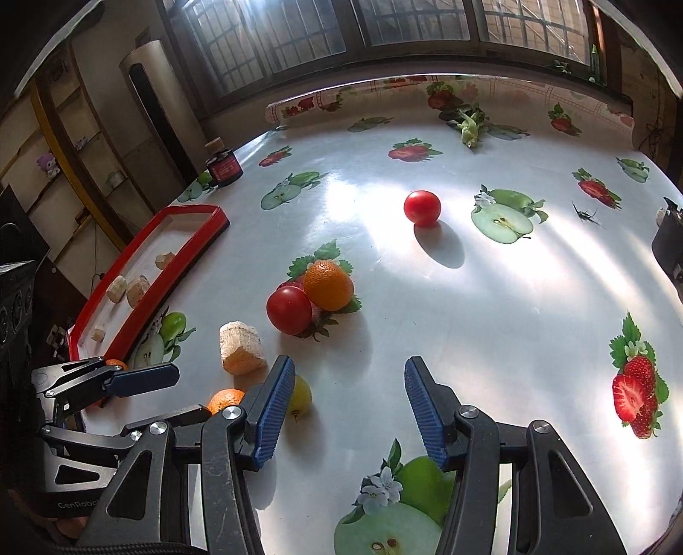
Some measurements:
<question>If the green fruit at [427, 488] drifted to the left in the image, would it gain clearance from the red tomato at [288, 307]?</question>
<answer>no</answer>
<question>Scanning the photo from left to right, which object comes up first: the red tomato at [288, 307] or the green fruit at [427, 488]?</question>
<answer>the red tomato</answer>
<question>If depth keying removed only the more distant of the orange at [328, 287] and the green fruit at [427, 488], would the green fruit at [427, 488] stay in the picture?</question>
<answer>yes</answer>
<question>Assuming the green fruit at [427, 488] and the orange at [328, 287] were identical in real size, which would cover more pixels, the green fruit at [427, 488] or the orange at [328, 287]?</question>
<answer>the green fruit</answer>
